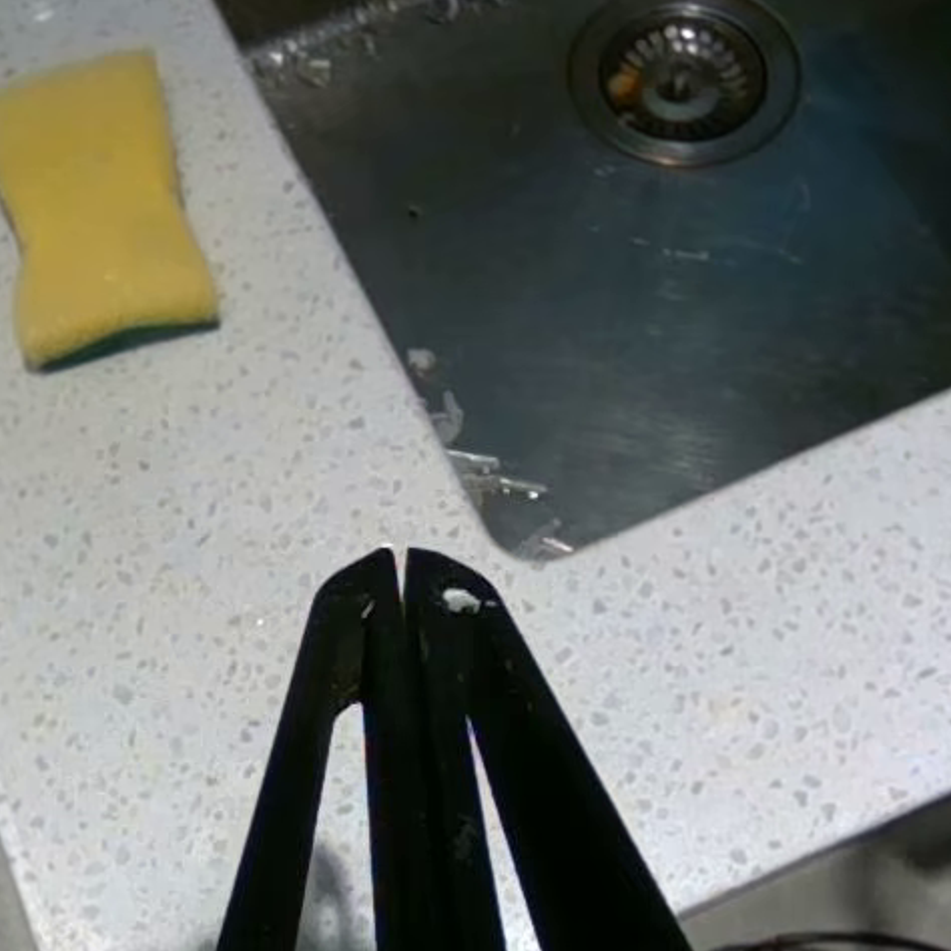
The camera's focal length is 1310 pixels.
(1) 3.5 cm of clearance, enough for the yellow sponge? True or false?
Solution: False.
